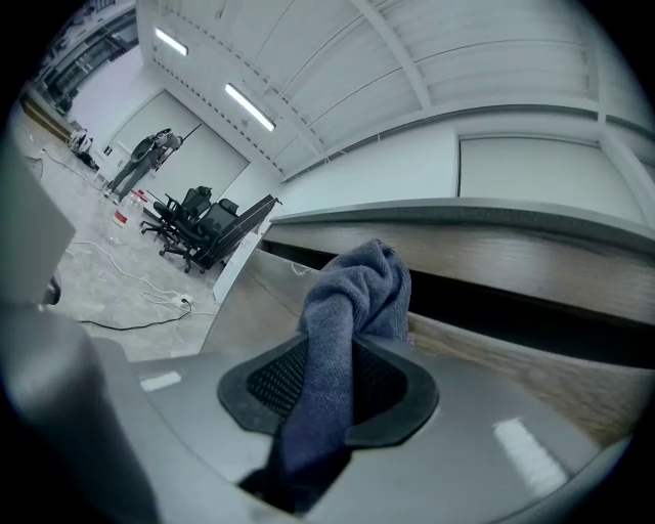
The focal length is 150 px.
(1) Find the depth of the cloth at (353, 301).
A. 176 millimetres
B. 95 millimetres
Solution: B. 95 millimetres
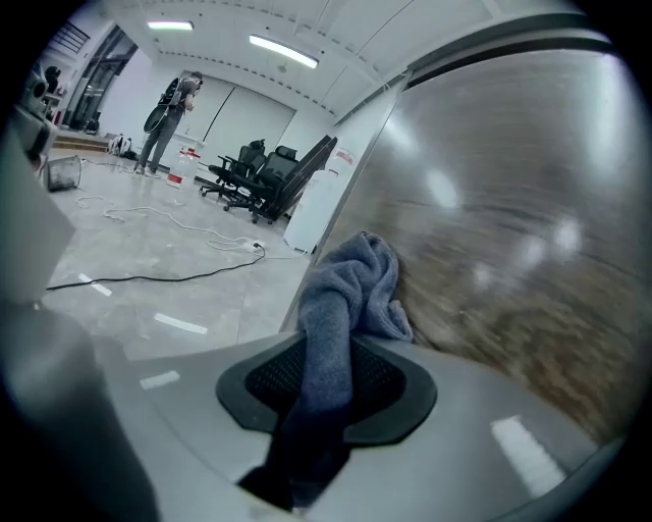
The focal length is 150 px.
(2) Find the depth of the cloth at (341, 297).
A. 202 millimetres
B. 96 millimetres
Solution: B. 96 millimetres
